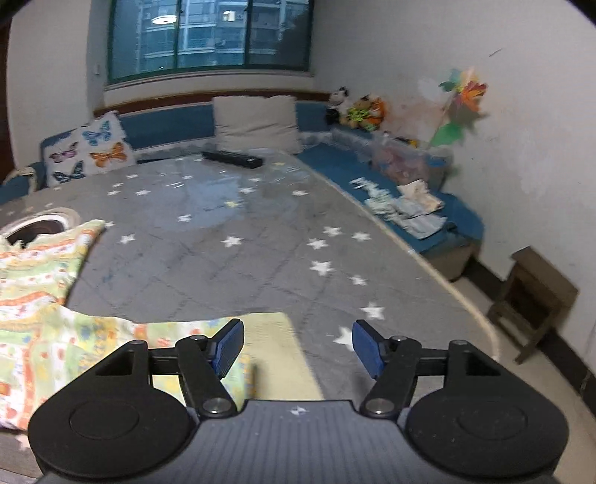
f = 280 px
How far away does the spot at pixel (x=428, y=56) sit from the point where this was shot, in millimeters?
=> 1167 millimeters
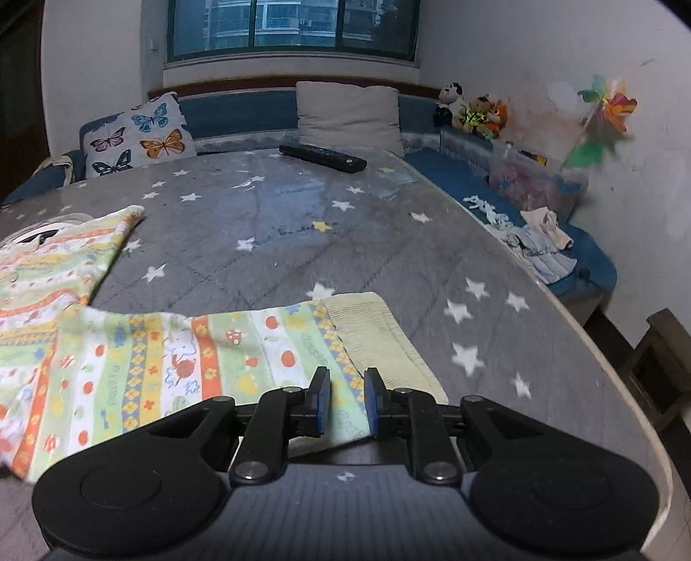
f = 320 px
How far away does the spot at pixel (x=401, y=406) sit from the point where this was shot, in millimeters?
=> 97 millimeters
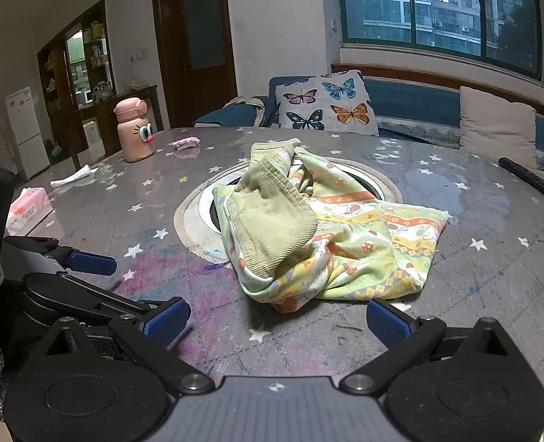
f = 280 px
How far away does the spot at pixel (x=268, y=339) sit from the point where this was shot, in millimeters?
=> 201 millimeters
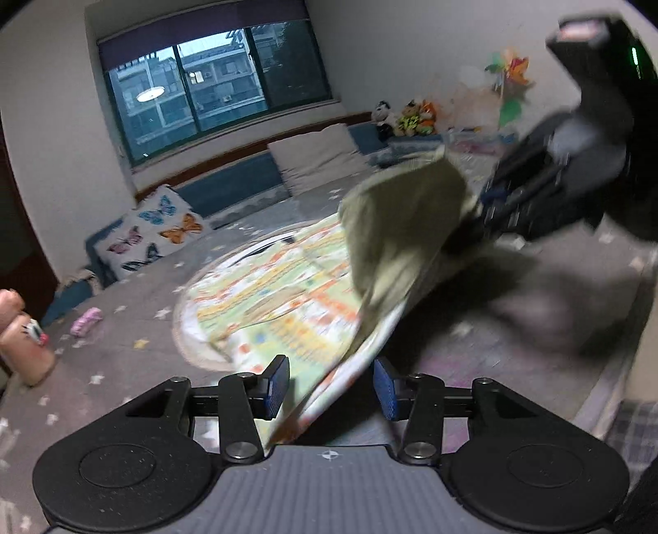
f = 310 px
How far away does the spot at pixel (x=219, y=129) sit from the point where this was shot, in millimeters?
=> 2284 millimeters
